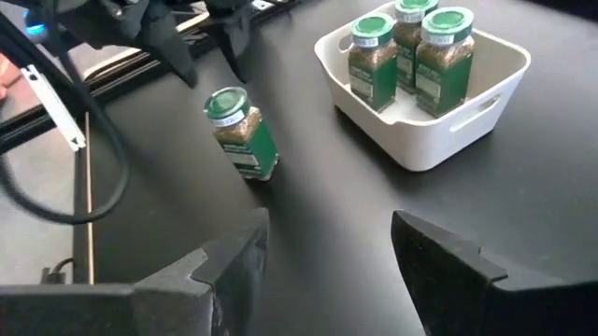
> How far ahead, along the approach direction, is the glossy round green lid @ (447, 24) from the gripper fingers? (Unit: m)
The glossy round green lid @ (447, 24): 0.219 m.
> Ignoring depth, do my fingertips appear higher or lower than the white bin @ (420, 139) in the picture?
The fingertips are lower in the picture.
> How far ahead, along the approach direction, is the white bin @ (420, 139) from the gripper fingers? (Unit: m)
The white bin @ (420, 139): 0.173 m.
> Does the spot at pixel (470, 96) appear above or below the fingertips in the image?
The spot at pixel (470, 96) appears above the fingertips in the image.
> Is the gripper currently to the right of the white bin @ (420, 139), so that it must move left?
no
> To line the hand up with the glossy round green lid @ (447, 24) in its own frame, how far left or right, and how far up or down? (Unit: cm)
Move 12.7 cm to the right and 8.4 cm up.
